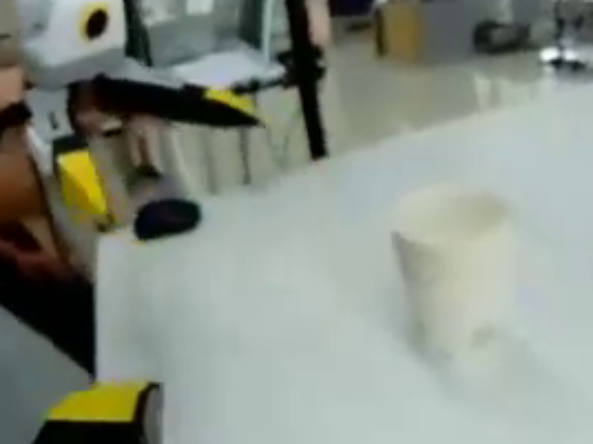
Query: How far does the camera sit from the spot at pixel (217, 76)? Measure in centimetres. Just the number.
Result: 71.2
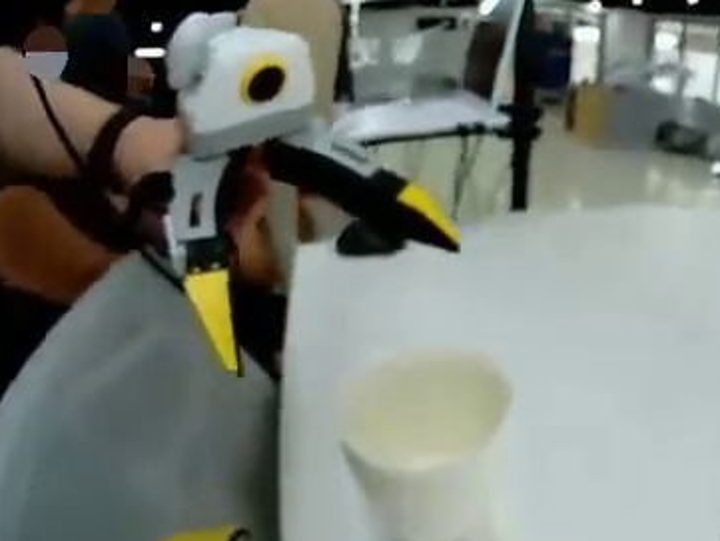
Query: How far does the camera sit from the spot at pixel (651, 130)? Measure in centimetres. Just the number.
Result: 424.3
